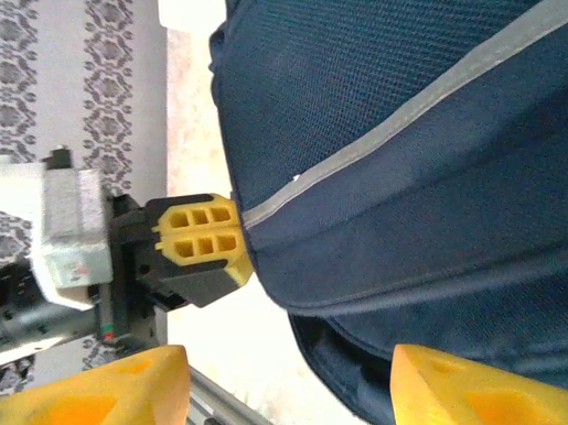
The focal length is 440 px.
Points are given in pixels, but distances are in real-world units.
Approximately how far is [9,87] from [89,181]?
522 mm

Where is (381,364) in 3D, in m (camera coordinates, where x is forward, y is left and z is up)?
(0.194, -0.043, -0.068)

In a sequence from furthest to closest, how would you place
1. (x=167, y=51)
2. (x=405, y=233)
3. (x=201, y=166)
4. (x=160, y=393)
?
1. (x=167, y=51)
2. (x=201, y=166)
3. (x=405, y=233)
4. (x=160, y=393)

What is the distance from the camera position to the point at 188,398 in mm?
95

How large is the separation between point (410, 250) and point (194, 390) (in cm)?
48.4

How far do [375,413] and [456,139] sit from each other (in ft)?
0.401

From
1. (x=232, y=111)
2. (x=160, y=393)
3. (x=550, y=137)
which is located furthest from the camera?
(x=232, y=111)

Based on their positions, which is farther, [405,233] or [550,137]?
[405,233]

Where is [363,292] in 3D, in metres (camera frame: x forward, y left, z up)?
(0.153, -0.028, -0.028)

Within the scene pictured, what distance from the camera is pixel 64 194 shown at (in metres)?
0.182

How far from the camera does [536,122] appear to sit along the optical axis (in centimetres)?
10.2

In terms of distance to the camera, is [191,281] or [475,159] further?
[191,281]

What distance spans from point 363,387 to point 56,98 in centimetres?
61.5

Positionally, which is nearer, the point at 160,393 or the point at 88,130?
the point at 160,393

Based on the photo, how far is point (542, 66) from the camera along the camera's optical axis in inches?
3.87

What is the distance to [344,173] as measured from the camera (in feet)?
0.524

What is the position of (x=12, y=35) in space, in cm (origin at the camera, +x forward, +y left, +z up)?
(59.4, 37.7, 24.6)

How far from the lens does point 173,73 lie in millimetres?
624

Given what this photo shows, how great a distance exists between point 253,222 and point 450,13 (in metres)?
0.136

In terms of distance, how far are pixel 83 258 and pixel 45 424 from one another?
0.125m

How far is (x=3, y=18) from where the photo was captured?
0.588 meters

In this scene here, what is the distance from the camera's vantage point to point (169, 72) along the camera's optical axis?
2.089 ft

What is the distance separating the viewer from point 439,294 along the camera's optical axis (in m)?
0.130
